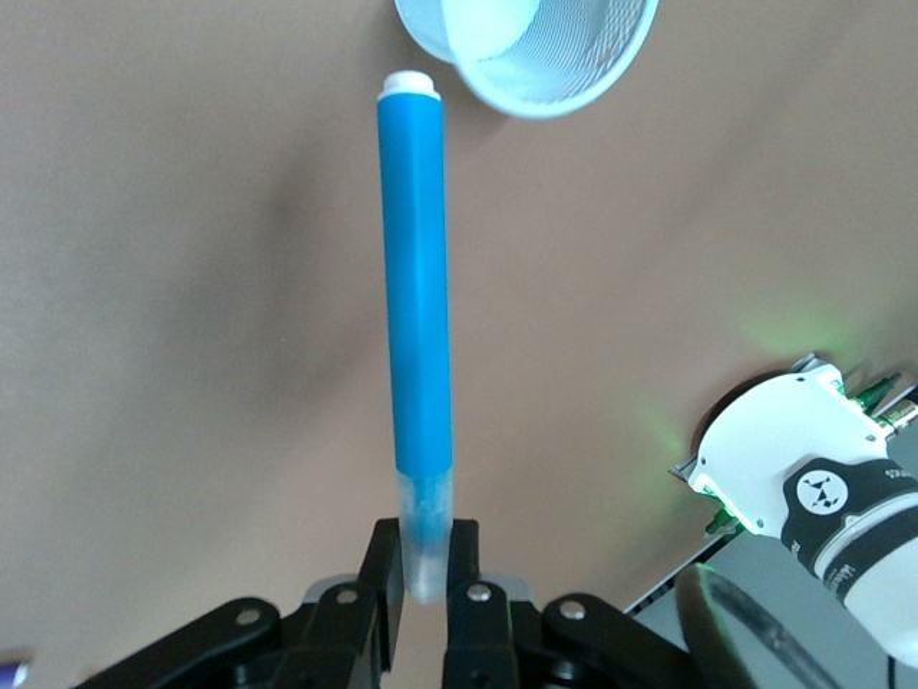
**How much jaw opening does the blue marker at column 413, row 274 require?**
0.6 inches

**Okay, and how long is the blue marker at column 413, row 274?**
5.2 inches

